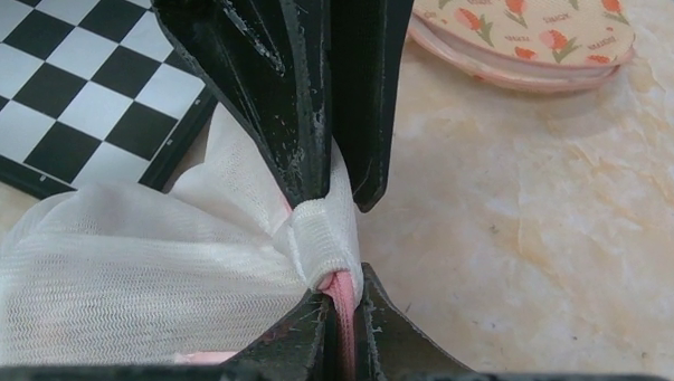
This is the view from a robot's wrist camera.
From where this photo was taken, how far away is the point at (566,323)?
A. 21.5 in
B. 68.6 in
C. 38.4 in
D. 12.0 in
D
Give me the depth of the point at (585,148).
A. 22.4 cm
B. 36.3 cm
B
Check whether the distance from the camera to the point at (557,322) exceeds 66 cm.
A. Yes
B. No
B
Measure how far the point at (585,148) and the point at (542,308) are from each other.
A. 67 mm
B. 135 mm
B
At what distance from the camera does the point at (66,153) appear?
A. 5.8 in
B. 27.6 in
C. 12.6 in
C
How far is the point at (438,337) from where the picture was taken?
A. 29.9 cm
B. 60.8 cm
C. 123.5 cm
A
